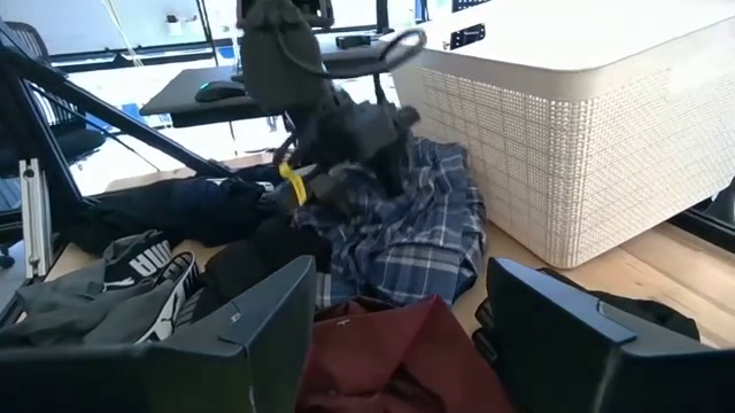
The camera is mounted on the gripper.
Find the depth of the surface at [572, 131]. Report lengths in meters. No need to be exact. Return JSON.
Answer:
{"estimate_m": 0.29}
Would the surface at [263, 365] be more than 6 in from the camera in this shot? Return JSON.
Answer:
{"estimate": false}
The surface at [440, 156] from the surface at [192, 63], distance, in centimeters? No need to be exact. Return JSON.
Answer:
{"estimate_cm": 311}
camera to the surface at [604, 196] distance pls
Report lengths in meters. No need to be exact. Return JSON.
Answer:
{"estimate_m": 0.35}
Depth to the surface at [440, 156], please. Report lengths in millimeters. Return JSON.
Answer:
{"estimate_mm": 419}
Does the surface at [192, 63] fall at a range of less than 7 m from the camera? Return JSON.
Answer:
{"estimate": true}
